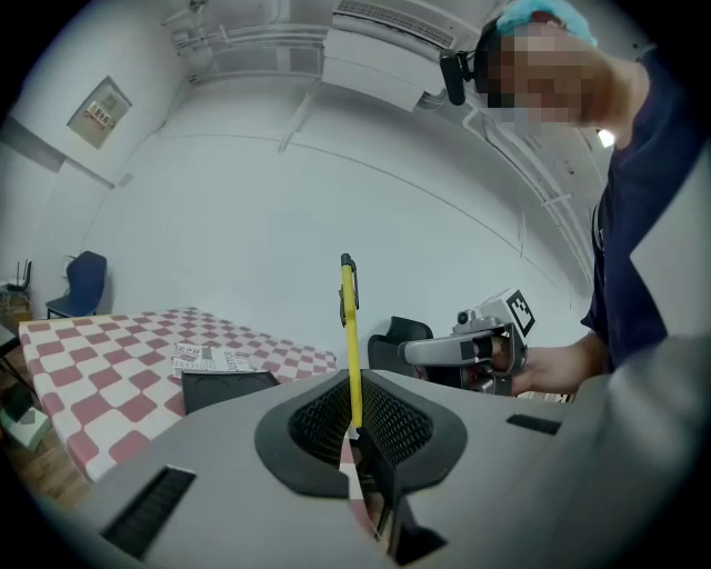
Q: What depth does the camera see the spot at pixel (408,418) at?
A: 0.062 m.
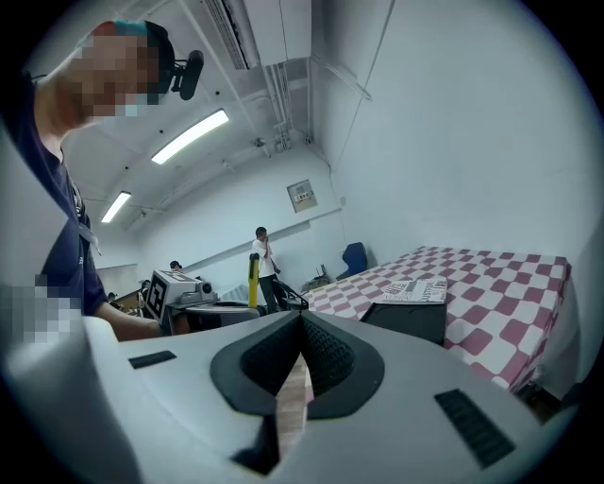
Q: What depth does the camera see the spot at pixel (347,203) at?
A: 2.437 m.
